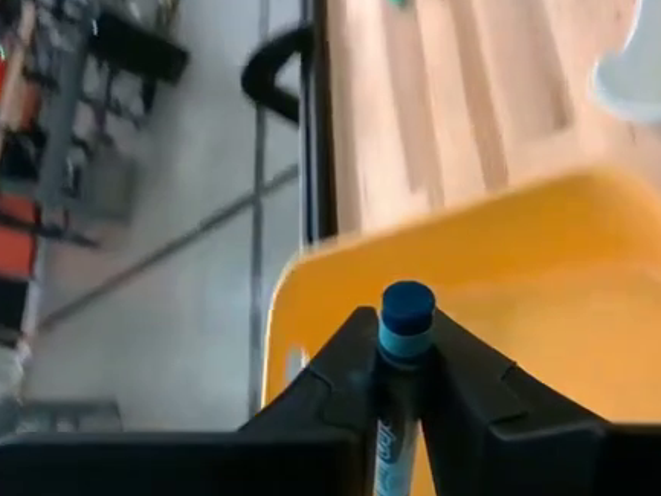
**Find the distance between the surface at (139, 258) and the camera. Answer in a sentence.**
I'd say 9.8 feet.

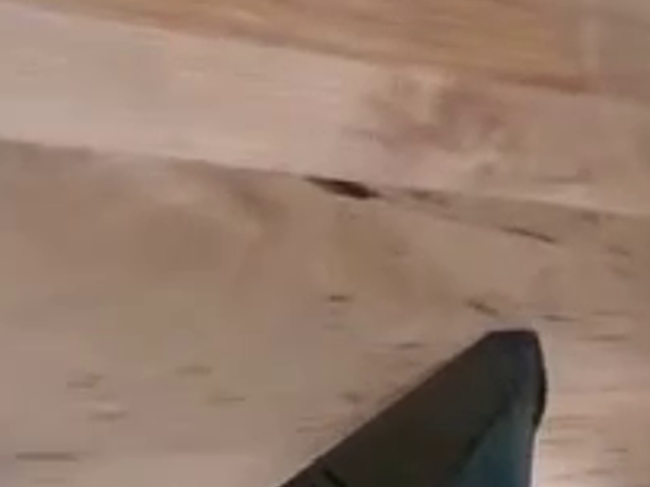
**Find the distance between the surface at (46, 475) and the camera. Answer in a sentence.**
I'd say 0.3 feet.

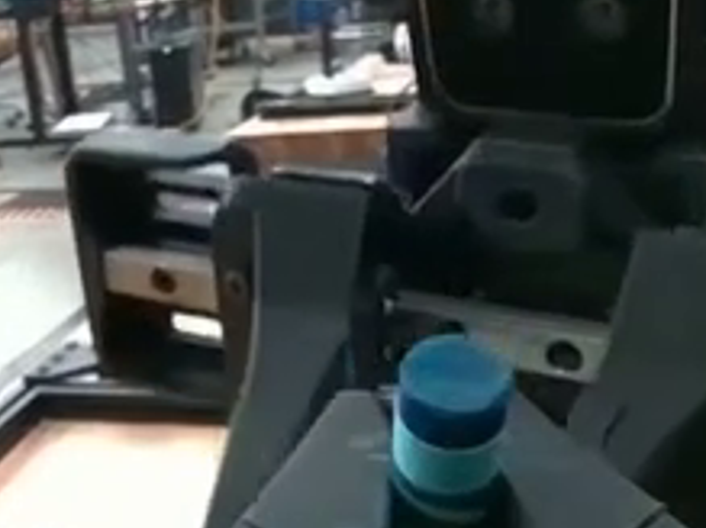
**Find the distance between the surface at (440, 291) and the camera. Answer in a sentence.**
I'd say 0.6 feet.

